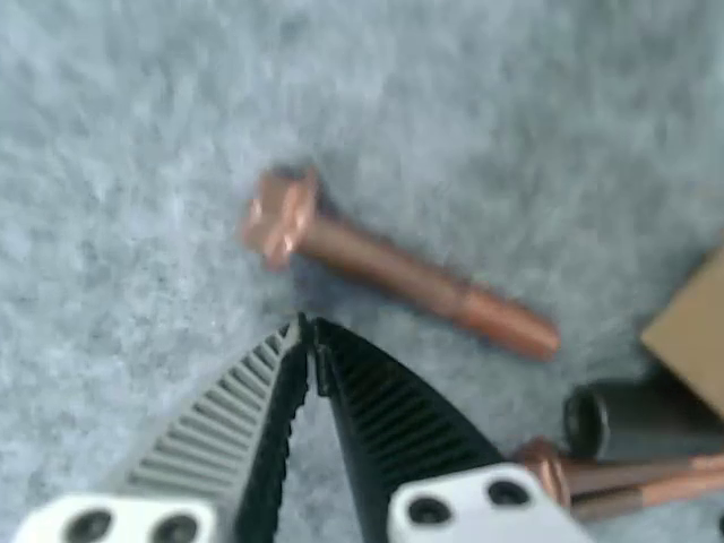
Ranking pixel x=230, y=447 and the cardboard box at x=690, y=328 by distance from the camera, which comes out farther?
cardboard box at x=690, y=328
What distance separates the copper bolt at x=396, y=266 from the camera, in inches? A rough figure will do. Leave out the unit.
5
How far back from the lens is pixel x=586, y=354, in inches? A rough figure will do. Leave out the unit.
5
please estimate depth for pixel x=411, y=454
Measure in inches. A rough figure will do. Leave out the unit.
4
Depth estimate for pixel x=456, y=212, please. Measure in inches. A rough figure will do. Leave out the unit.
5
At what distance from the camera does pixel x=438, y=313 appear, in inches? A rough figure will do. Leave out the unit.
5
What is the distance between the camera and pixel x=214, y=97, in inches? A rough figure will do. Leave out the unit.
4
Depth reading at pixel x=485, y=327, in inches? A rough figure will do. Leave out the unit.
5
